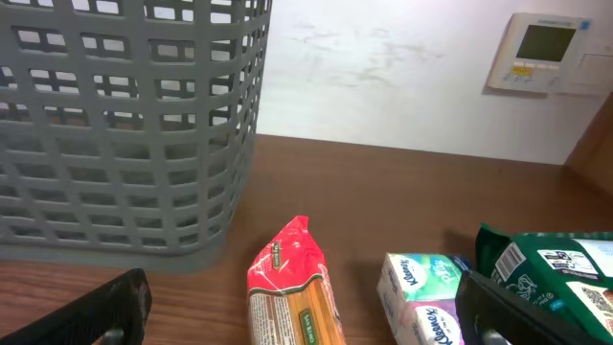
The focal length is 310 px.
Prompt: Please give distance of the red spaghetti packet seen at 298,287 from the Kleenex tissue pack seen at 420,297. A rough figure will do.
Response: 0.09 m.

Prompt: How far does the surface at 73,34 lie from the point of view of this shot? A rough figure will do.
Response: 0.16 m.

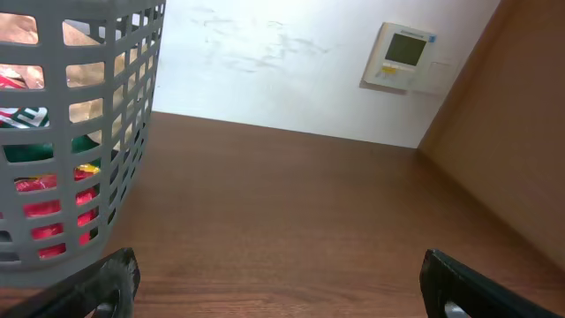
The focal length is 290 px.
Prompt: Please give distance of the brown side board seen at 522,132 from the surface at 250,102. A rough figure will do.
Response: 0.53 m.

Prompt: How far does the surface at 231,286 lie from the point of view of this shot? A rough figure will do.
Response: 0.28 m.

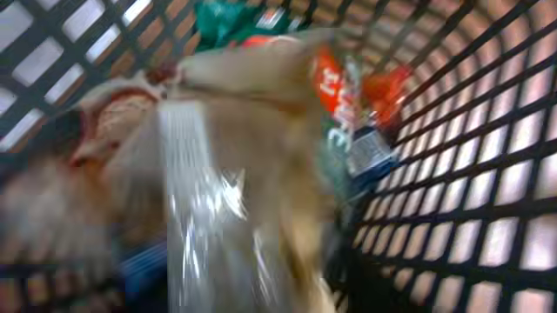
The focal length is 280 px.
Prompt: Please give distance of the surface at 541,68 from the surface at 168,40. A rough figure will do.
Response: 0.27 m.

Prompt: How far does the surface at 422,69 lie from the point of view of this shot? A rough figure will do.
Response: 0.30 m.

